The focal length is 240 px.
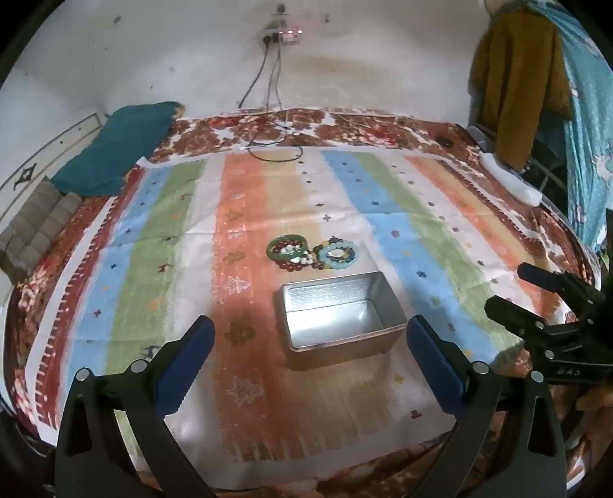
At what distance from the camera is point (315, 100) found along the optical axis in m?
0.941

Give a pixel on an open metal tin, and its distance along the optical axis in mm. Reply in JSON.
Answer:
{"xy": [339, 318], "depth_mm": 320}

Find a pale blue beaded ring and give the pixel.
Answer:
(339, 255)

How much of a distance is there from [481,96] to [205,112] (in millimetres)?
1494

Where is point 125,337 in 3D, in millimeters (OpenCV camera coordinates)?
(-276, 126, 254)

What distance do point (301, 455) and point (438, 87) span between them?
4.949ft

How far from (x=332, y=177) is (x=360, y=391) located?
528 millimetres

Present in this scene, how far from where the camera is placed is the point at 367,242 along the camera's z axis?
443mm

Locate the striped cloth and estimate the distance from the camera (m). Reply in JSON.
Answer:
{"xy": [184, 215], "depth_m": 0.466}

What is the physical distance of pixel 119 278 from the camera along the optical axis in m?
0.329

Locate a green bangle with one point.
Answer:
(287, 245)

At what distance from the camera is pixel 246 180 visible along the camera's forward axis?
57.9 cm

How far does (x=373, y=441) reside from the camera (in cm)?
18.9

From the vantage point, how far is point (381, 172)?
684 mm

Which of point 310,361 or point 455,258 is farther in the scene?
point 455,258

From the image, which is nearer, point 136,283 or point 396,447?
point 396,447

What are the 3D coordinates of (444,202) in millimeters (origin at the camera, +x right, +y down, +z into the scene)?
(393, -146, 599)

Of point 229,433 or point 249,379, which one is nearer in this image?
point 229,433

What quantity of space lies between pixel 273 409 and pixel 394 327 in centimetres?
16.7

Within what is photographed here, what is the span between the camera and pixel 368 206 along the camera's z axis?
53.2 centimetres

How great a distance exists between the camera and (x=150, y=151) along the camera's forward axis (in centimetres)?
67.0
